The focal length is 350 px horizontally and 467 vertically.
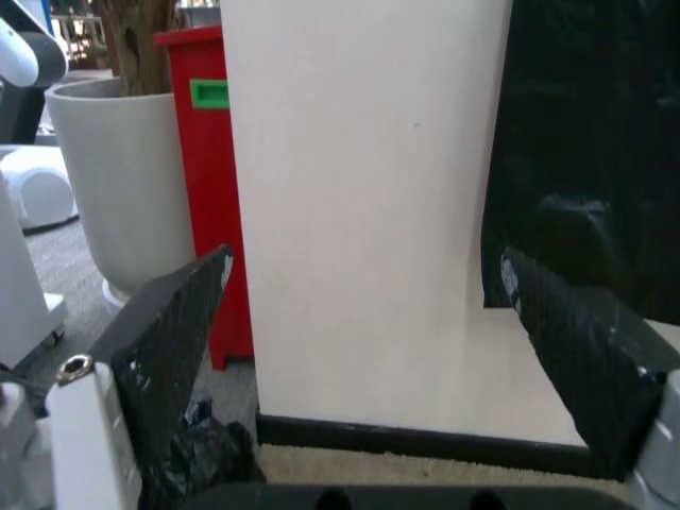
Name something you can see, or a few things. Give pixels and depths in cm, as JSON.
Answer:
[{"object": "red cabinet", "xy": [207, 181], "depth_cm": 69.5}]

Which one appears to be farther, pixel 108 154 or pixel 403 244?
pixel 108 154

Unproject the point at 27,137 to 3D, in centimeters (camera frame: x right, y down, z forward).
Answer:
(-139.4, -40.0, 150.8)

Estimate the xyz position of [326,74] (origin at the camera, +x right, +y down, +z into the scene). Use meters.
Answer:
(-0.017, -0.191, 0.478)

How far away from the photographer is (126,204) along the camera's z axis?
76.6cm

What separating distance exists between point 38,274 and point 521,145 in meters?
1.498

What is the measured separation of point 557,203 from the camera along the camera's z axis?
45.1cm

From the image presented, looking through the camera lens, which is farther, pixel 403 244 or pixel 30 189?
pixel 30 189

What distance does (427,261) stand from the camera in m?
0.558

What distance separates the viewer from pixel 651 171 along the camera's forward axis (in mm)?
423

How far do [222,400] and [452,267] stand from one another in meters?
0.561

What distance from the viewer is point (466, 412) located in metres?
0.652

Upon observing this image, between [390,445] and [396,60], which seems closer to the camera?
[396,60]

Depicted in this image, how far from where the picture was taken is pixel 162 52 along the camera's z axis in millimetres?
810

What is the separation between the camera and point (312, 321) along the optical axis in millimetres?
621

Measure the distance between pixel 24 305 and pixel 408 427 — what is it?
912mm

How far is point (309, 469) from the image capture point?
67.8 cm

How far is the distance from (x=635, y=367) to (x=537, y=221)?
0.442 m
